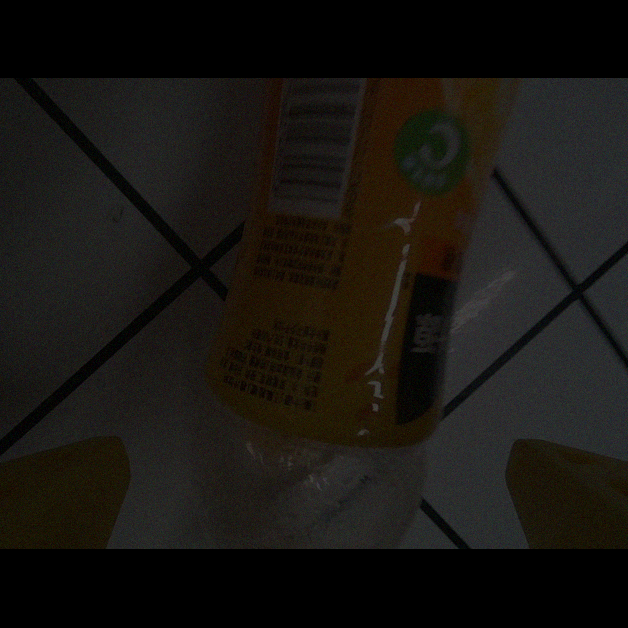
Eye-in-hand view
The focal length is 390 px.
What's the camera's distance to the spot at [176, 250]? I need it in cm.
Close to 12.7 cm.
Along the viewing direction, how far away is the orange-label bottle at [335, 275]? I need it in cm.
Roughly 7.4 cm from the viewpoint.
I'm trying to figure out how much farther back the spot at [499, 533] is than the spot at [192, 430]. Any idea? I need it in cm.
The spot at [499, 533] sits 2.3 cm further back.
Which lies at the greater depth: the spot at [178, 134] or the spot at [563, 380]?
Looks like the spot at [563, 380].
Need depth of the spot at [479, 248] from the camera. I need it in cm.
I'd say 14.0 cm.
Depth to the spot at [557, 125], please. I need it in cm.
13.7 cm.
